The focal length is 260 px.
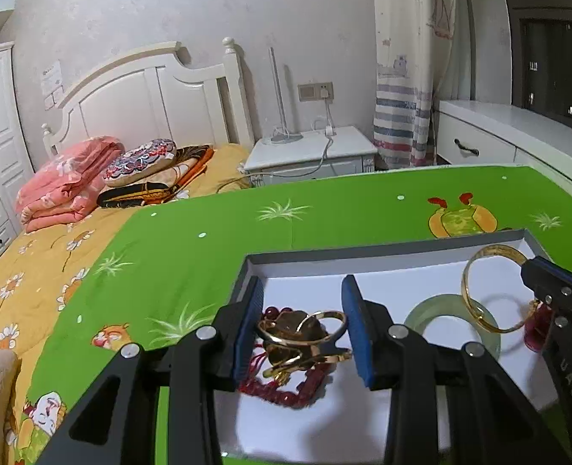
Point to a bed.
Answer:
(50, 258)

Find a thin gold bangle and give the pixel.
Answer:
[484,292]

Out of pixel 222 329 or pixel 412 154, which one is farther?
pixel 412 154

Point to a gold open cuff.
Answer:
(304, 332)

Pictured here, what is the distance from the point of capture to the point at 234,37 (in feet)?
3.279

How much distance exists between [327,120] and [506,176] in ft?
3.437

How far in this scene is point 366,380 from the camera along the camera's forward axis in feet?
0.225

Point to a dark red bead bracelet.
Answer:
[287, 394]

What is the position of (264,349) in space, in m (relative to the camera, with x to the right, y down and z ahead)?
(-0.017, 0.089, 0.184)

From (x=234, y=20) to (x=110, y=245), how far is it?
119.6 centimetres

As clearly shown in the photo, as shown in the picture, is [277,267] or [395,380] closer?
[395,380]

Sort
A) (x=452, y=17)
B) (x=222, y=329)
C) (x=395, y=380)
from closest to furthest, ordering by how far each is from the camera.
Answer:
(x=395, y=380), (x=222, y=329), (x=452, y=17)

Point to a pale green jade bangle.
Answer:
[452,332]

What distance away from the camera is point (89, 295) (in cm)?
26.7

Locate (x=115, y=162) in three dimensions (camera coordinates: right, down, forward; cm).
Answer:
(-76.6, -29.5, 95.4)

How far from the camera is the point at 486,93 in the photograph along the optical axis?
2.178 ft

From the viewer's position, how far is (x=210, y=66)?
1083 mm

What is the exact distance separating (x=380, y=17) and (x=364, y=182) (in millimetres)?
919

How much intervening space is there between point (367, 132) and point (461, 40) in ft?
2.428

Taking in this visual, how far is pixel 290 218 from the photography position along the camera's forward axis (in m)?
0.337

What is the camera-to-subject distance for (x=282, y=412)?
144 mm

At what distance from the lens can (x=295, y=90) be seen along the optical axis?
1.161 metres

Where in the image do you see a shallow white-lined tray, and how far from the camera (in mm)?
(389, 252), 219 mm
